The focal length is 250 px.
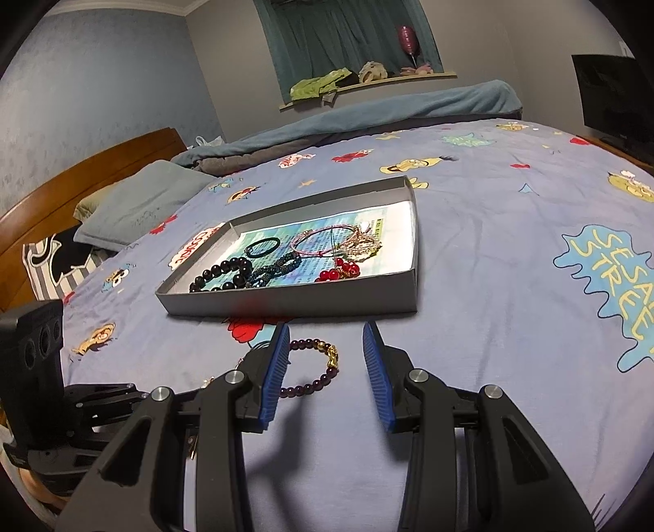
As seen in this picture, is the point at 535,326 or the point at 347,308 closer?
the point at 535,326

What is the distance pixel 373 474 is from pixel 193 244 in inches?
19.33

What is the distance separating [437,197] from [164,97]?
2201 mm

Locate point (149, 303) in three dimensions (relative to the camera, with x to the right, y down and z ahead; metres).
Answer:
(-0.273, 0.054, 0.322)

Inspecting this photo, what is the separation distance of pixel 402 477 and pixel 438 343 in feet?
0.262

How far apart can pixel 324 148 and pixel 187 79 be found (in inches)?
73.94

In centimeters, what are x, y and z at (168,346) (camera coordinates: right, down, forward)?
(-16.5, 8.2, 22.1)

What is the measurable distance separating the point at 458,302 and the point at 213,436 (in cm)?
15.6

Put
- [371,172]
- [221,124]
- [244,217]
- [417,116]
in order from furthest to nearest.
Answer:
[221,124] → [417,116] → [371,172] → [244,217]

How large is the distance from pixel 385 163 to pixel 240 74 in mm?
2231

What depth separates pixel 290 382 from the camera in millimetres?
145

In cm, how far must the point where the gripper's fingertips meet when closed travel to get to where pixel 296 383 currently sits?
4.1

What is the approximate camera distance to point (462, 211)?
0.790 feet

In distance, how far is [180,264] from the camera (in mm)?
309

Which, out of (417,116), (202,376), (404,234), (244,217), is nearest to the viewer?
(202,376)

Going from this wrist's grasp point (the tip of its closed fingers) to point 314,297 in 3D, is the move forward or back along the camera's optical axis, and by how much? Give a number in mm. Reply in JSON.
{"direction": "forward", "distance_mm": 45}

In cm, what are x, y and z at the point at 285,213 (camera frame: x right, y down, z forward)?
(-5.7, -8.1, 36.2)

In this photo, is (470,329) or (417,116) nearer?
(470,329)

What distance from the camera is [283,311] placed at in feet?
0.639

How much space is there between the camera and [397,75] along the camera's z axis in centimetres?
185.0

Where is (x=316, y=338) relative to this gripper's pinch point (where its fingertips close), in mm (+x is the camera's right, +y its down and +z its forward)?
(-6, 12, 42)

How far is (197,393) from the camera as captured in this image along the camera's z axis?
0.073 metres

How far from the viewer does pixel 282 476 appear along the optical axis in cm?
9.1

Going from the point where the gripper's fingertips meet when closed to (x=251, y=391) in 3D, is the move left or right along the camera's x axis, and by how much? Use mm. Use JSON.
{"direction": "left", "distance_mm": 25}

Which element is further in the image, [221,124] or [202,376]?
[221,124]

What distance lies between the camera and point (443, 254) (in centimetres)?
19.5

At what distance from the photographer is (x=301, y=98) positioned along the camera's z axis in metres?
1.840
